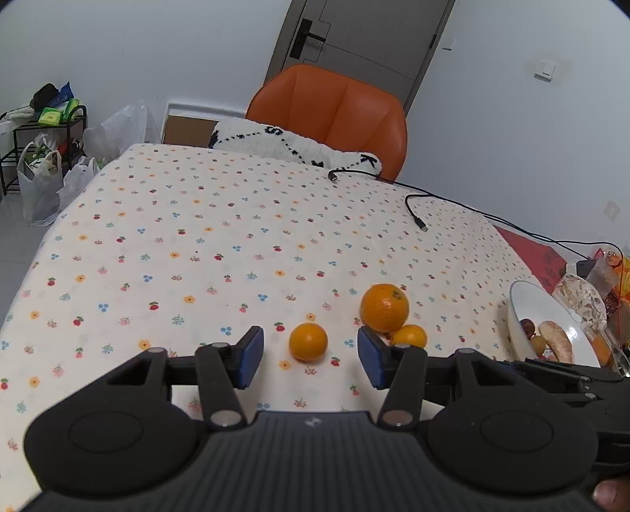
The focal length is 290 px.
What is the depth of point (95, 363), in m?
0.13
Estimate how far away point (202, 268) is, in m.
0.22
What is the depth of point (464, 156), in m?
1.20
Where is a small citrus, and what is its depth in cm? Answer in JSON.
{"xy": [412, 334], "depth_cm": 20.7}
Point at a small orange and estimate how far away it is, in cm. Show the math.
Location: (307, 340)
Endpoints: (288, 342), (327, 342)
Span in the image = 327 − 288 = 39 px
Physical span ≈ 2.5 cm
Distance from the camera = focal length × physical span ÷ span in the image = 290 × 2.5 ÷ 39 = 18.6 cm
